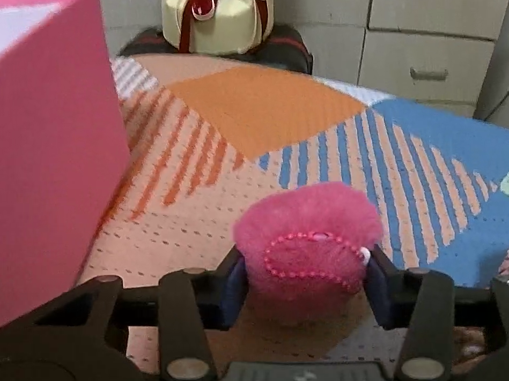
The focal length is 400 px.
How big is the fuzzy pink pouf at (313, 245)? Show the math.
Real size ≈ 4.7 cm
Edge pixels: (291, 189), (338, 310)
Size in the image = √((338 − 291)² + (310 − 189)²) = 130 px
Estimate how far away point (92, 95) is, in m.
0.167
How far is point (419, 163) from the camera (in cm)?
25.8
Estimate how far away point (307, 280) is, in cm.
12.8
